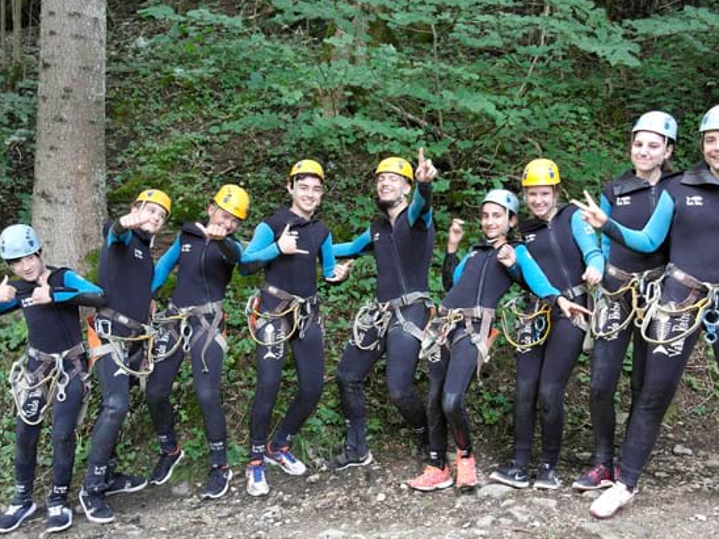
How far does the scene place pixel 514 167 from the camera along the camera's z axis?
7981 mm

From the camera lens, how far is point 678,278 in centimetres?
427

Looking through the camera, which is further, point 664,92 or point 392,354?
point 664,92

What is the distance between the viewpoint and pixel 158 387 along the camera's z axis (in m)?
5.45

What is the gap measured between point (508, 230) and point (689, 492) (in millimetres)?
2401

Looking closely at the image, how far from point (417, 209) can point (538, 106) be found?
286 centimetres

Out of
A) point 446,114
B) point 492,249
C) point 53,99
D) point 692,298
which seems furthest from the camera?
point 446,114

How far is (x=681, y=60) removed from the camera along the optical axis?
912cm

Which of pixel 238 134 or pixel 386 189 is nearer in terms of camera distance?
pixel 386 189

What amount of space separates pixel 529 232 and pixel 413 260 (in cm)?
98

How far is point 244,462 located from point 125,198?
4.37m

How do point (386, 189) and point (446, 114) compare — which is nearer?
point (386, 189)

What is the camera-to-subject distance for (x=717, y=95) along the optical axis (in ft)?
30.4

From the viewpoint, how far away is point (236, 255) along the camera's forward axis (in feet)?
17.4

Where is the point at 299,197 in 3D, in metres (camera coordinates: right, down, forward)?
(-0.50, -0.61, 5.60)

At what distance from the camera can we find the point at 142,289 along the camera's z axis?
544cm

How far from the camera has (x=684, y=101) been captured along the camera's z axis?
9.44m

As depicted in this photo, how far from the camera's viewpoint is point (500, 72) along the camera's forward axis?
733 centimetres

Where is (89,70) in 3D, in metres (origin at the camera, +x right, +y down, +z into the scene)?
(-2.64, -1.96, 6.56)

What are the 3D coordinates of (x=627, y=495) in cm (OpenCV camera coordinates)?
(182, 153, 440)

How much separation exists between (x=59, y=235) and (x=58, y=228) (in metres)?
0.07

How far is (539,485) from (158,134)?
7.95 metres

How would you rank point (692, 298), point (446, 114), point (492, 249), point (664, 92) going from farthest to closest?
point (664, 92)
point (446, 114)
point (492, 249)
point (692, 298)
